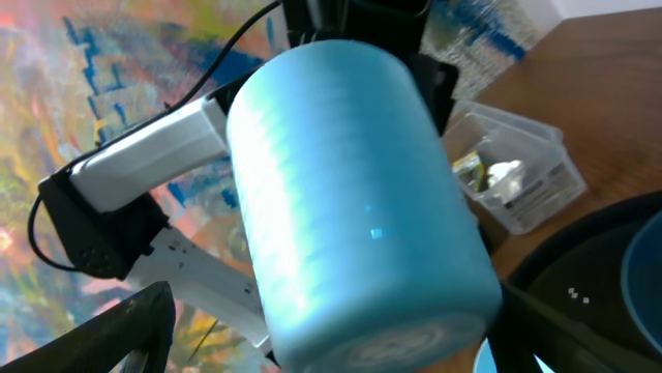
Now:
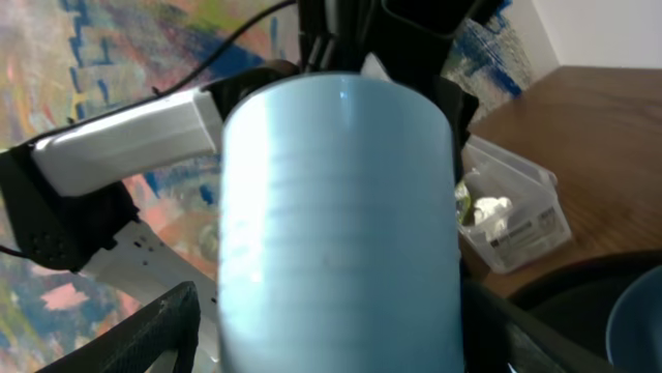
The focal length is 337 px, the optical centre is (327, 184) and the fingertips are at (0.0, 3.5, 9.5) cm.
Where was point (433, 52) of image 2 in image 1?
[410, 30]
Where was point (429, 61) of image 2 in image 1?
[408, 39]
